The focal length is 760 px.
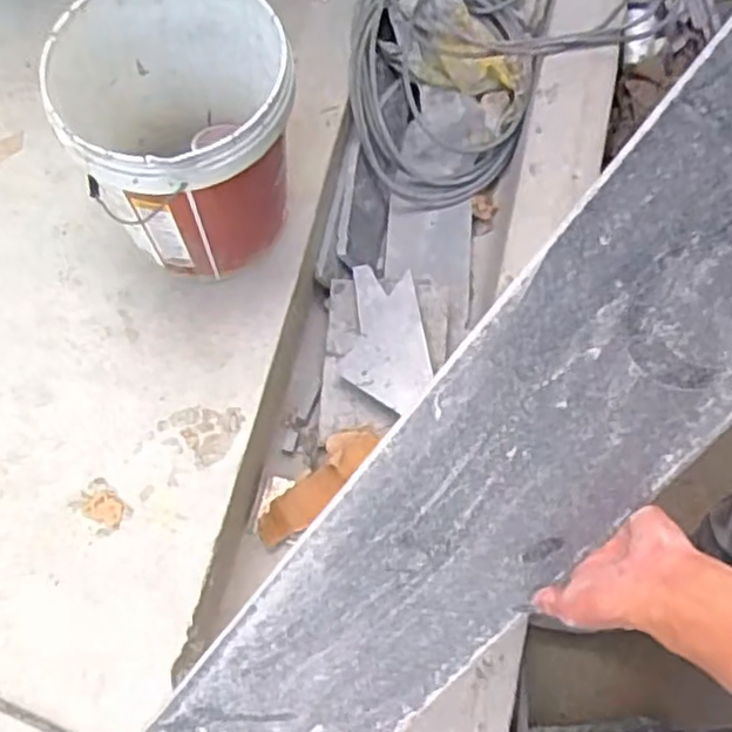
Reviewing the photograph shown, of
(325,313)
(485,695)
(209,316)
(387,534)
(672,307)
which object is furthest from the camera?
(325,313)

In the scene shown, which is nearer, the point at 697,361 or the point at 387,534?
the point at 697,361

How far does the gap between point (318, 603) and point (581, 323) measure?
324 millimetres

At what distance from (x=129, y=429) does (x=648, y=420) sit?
2.580 feet

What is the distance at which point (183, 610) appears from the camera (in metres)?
1.014

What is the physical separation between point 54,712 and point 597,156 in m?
1.162

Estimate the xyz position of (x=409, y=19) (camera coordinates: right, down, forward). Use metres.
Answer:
(0.076, -0.636, 1.472)

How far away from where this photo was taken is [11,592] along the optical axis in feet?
3.358

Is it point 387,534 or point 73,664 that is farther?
point 73,664

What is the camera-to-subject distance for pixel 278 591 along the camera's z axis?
2.161ft

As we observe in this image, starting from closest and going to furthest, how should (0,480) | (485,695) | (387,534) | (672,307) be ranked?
(672,307) < (387,534) < (485,695) < (0,480)

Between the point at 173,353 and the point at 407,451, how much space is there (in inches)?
26.54

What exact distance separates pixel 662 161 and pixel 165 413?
815 millimetres

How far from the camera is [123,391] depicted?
1151 mm

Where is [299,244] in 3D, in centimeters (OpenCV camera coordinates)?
(-11.3, -19.9, 127.8)

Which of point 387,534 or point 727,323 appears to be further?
point 387,534

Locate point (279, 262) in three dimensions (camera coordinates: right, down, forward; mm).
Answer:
(-142, -166, 1245)

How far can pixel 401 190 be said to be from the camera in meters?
1.470

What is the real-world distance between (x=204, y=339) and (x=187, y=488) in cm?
24.4

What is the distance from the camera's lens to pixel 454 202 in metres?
1.487

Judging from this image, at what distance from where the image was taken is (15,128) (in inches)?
51.84

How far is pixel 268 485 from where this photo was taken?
4.139ft

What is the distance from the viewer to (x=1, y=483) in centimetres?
109.0
